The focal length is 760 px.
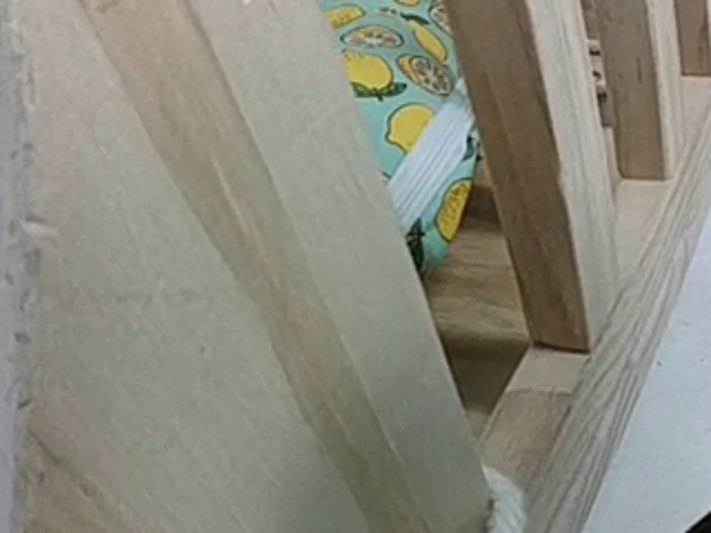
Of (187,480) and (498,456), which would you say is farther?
(498,456)

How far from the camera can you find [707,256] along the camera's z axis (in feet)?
1.163

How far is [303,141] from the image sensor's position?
0.082 metres

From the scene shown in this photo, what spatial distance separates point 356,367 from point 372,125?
133 millimetres

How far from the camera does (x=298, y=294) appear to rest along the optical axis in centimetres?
8.5

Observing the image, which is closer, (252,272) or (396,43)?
(252,272)

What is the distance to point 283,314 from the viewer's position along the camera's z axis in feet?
0.271

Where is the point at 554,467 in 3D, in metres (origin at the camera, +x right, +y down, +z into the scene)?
(0.042, 0.042, 0.154)

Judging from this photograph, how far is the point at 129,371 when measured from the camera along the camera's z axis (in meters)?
0.067

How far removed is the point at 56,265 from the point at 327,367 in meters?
0.039

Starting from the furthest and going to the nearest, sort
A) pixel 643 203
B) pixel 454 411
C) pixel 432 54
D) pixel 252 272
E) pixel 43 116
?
pixel 432 54 → pixel 643 203 → pixel 454 411 → pixel 252 272 → pixel 43 116

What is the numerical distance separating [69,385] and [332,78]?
1.75 inches

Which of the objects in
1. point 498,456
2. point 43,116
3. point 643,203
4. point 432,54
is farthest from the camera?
point 432,54

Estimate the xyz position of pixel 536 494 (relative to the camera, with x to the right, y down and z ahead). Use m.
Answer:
(0.037, 0.046, 0.147)

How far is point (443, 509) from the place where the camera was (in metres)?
0.118

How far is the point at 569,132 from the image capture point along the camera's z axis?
14.1 cm

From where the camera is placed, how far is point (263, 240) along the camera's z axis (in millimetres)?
79

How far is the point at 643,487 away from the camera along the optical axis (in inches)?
10.56

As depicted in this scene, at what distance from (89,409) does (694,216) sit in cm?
21.6

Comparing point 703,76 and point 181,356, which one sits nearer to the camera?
point 181,356

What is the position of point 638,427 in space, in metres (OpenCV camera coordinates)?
(0.116, 0.064, 0.291)

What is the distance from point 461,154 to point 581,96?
0.080 metres

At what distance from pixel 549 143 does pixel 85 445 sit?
10.3 cm
